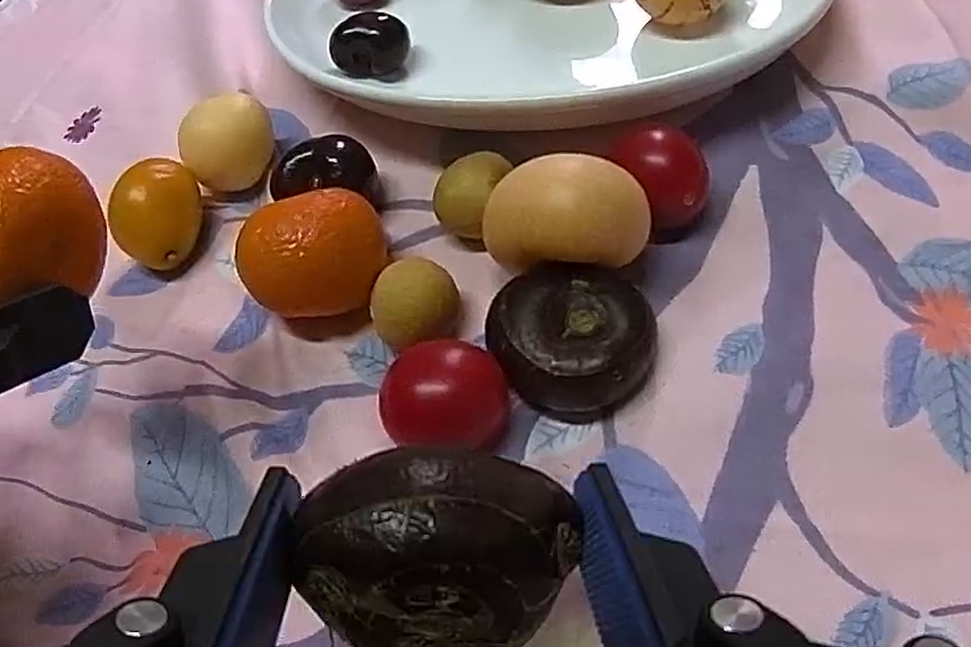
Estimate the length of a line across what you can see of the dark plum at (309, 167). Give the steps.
Physical size ≈ 3.5 cm
Edge pixels: (273, 167), (377, 167)
Size in the image = 377 − 273 = 104 px
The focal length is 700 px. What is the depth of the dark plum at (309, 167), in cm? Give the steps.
Distance = focal length × physical size ÷ size in the image = 700 × 3.5 ÷ 104 = 23.6 cm
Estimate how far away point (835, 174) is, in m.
0.20
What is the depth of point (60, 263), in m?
0.15
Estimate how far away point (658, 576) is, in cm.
8.4
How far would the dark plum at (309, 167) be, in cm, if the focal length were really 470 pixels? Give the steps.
Distance = focal length × physical size ÷ size in the image = 470 × 3.5 ÷ 104 = 15.8 cm
